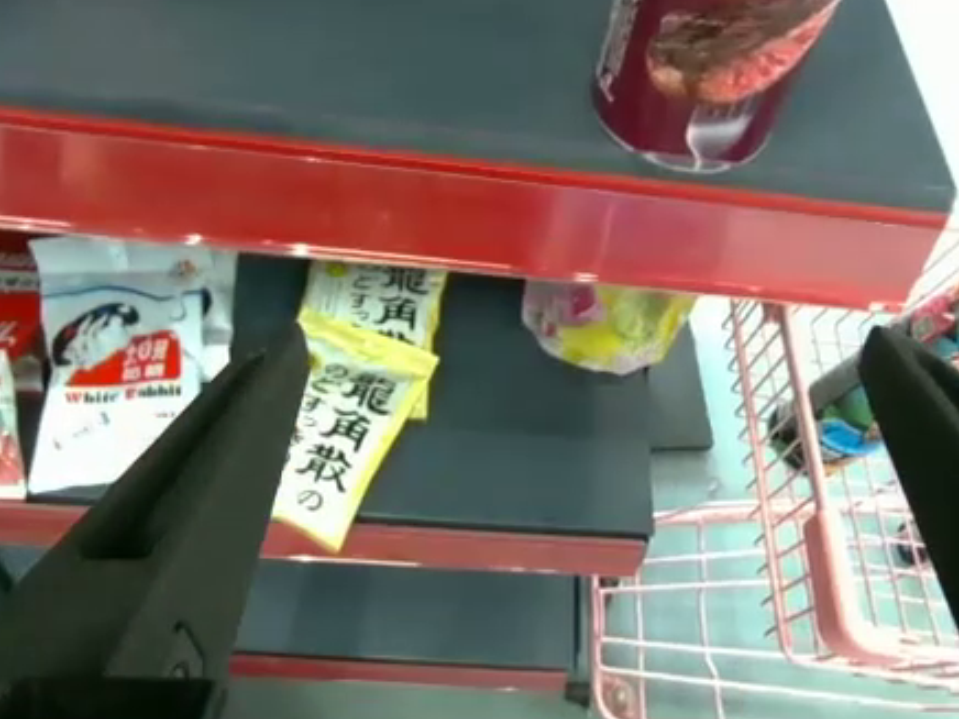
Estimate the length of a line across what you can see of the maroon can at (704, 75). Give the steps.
Actual size ≈ 6.3 cm
Opposite edges: (594, 75), (797, 75)
Size in pixels = 797 - 594 = 203 px
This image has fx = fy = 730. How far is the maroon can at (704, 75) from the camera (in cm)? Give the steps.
Distance = focal length · actual size / size in pixels = 730 · 6.3 / 203 = 22.7 cm
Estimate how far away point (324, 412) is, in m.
0.61
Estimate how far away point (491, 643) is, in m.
0.93
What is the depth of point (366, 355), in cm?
64.3
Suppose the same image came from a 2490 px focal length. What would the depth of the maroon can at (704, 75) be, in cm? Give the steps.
Distance = focal length · actual size / size in pixels = 2490 · 6.3 / 203 = 77.3 cm
